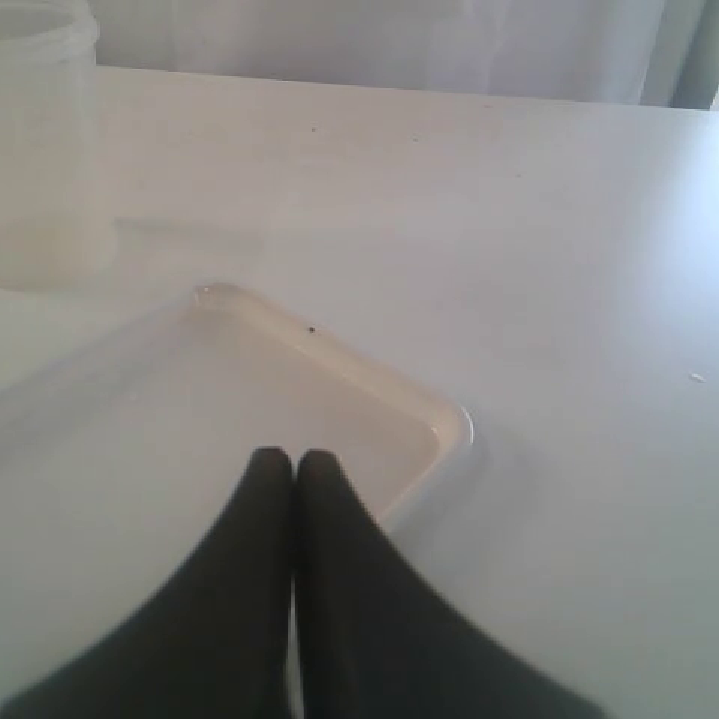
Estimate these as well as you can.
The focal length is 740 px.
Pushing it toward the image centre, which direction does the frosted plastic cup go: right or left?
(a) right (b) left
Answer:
a
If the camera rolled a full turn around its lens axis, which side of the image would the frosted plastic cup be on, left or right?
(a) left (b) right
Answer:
a
